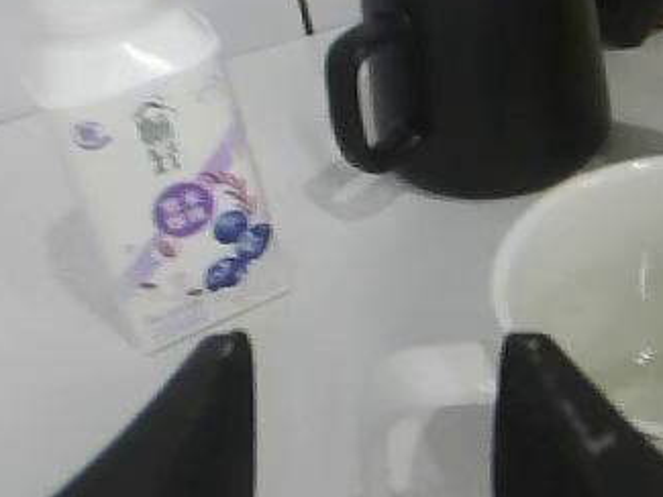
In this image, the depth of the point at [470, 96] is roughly 34.0 centimetres.
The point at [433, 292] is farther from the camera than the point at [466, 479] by 6.0 centimetres.
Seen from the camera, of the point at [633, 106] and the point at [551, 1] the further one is the point at [633, 106].
